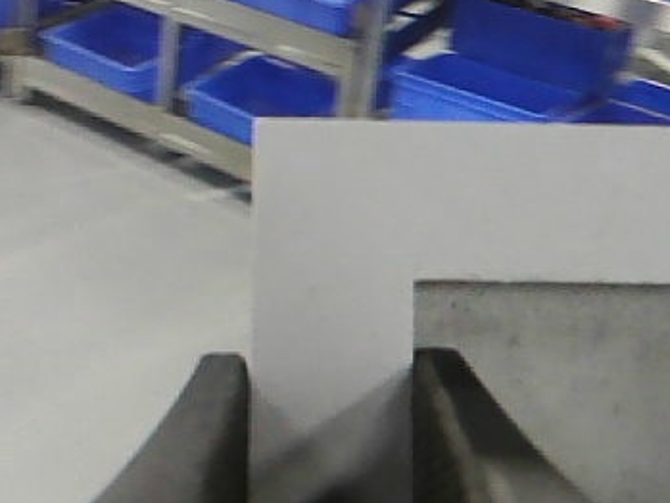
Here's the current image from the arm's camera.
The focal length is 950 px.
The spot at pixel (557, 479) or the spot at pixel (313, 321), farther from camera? the spot at pixel (313, 321)
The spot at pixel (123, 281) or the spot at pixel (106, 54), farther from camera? the spot at pixel (106, 54)
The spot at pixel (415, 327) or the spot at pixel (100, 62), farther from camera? the spot at pixel (100, 62)
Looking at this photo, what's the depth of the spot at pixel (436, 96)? 2.42 meters
